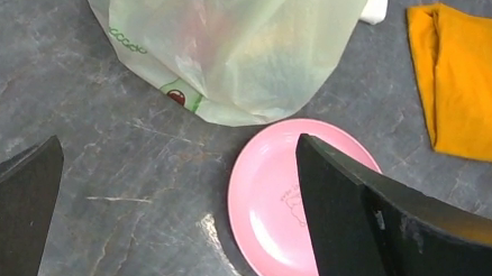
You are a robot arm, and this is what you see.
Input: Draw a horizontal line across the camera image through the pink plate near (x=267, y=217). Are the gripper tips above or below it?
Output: above
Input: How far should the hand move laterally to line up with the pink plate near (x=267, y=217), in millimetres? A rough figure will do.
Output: 97 to the right
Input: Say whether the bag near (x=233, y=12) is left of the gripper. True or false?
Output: false
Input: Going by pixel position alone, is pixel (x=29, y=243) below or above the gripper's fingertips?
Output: below
